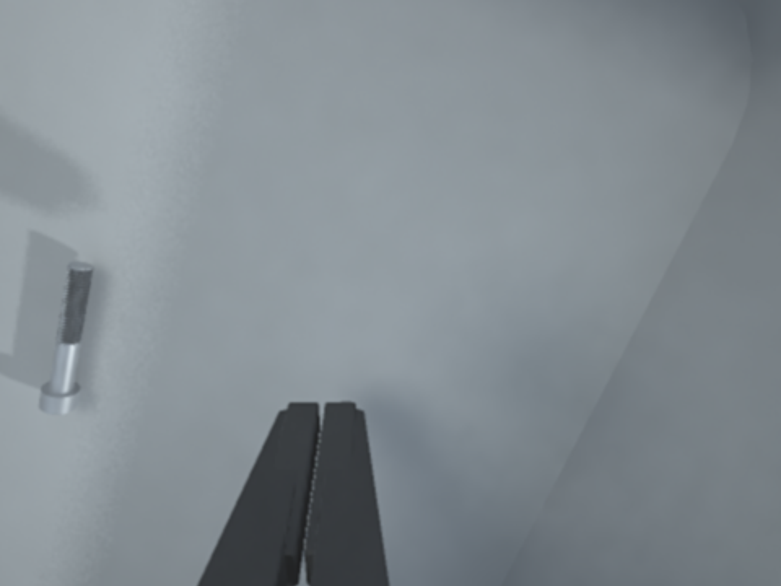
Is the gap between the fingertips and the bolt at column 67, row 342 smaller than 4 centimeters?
no
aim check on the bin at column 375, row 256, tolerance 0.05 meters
yes
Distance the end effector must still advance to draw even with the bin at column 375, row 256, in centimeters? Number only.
4.3
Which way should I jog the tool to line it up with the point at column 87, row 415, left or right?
left
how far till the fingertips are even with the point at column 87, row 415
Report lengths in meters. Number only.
0.028
